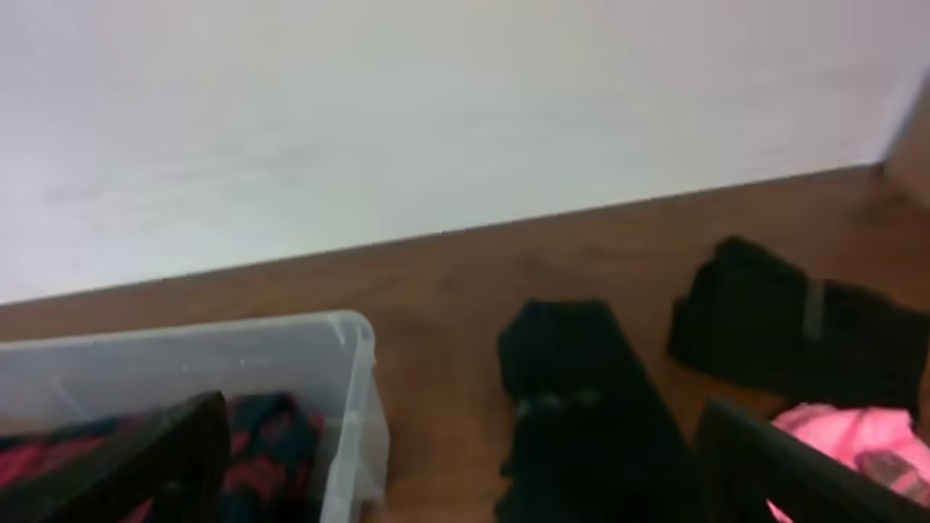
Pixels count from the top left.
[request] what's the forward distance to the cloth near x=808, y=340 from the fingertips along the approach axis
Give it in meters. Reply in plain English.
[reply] Projected onto the approach axis, the distance from the fingertips to the cloth near x=808, y=340 comes to 0.255 meters.
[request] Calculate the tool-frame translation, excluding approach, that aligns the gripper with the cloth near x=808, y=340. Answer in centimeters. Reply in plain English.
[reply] To center the cloth near x=808, y=340 on the tool axis, the gripper moves 28.7 centimeters right and 15.1 centimeters down.
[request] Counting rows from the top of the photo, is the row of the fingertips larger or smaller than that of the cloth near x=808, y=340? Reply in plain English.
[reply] The row number is larger for the fingertips.
